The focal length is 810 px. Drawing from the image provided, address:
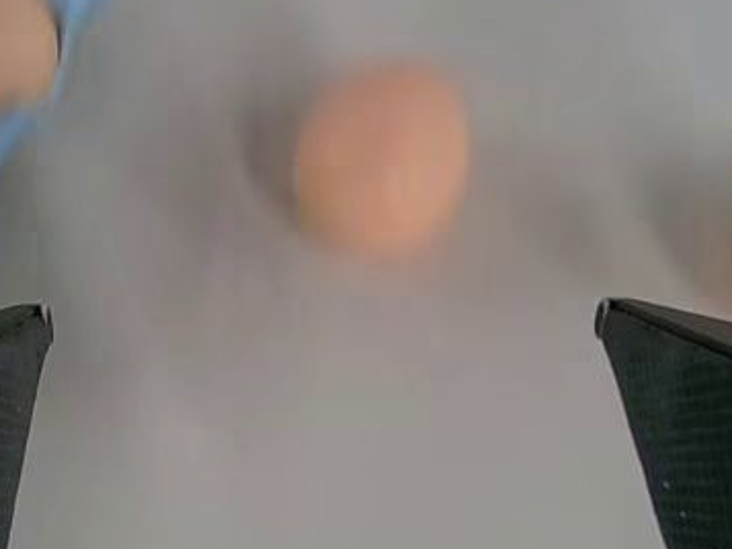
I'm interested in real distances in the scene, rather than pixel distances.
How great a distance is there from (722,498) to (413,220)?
10.1cm

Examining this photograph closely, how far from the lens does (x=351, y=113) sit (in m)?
0.17

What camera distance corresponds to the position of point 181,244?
0.607 feet

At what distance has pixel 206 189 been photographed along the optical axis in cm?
19.3

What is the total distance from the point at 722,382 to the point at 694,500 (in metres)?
0.01

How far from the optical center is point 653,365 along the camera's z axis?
95 mm

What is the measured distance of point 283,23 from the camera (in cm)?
21.7

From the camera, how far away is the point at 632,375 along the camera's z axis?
0.331ft

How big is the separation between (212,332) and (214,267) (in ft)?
0.05

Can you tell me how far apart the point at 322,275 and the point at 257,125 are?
0.04m

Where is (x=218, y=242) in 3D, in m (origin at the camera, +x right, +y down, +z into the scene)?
(-0.035, -0.007, 0.187)

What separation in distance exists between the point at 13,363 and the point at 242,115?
12.6cm

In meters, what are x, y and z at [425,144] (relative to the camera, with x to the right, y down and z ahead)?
(0.012, -0.027, 0.169)

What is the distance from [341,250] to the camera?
19.0 centimetres

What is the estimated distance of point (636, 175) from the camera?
0.20 meters

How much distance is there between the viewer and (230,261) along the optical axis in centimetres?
18.5

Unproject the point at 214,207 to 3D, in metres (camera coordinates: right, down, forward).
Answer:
(-0.036, -0.016, 0.191)
